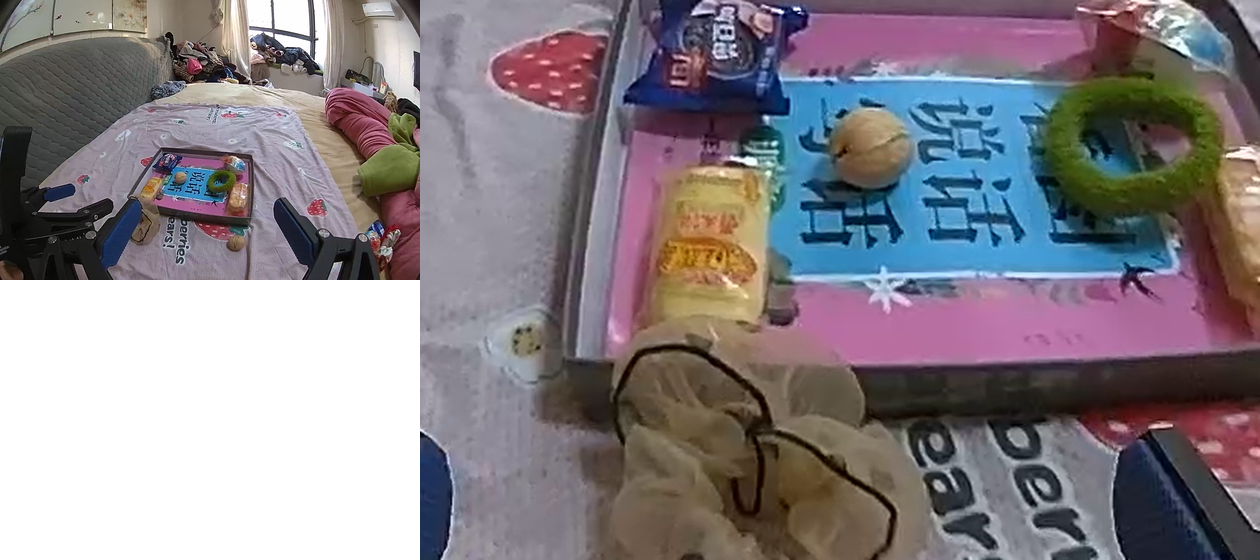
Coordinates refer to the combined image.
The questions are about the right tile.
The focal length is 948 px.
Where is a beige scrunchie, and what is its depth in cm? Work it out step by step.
Location: (750, 510)
Endpoints: (612, 497), (928, 513)
Size in the image = √((928 - 612)² + (513 - 497)²) = 316 px
Real size ≈ 9.0 cm
Distance = focal length × real size / size in the image = 948 × 9.0 / 316 = 27.0 cm
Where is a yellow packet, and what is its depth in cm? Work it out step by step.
Location: (709, 245)
Endpoints: (650, 244), (767, 245)
Size in the image = √((767 - 650)² + (245 - 244)²) = 117 px
Real size ≈ 4.2 cm
Distance = focal length × real size / size in the image = 948 × 4.2 / 117 = 34.0 cm
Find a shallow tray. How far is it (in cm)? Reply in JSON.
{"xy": [966, 386], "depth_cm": 30.9}
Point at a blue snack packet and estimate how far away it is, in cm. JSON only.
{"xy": [719, 54], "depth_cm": 40.9}
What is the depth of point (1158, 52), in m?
0.398
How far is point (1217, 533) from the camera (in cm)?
8.8
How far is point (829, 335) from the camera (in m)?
0.341
